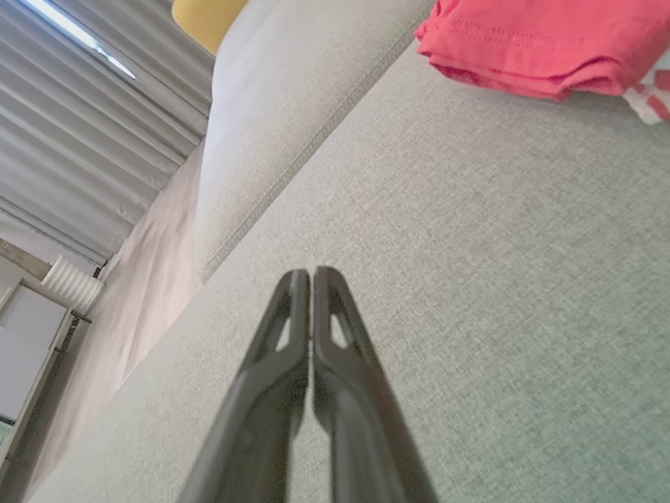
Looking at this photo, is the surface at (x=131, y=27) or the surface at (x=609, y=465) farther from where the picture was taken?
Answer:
the surface at (x=131, y=27)
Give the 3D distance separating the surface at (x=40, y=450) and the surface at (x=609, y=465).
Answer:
approximately 8.7 feet
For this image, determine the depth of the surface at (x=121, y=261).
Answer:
approximately 11.2 feet
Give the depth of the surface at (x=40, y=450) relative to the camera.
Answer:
approximately 7.3 feet
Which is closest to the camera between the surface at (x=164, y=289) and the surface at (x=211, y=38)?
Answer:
the surface at (x=164, y=289)
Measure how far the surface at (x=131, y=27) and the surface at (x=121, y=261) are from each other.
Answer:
approximately 5.2 feet
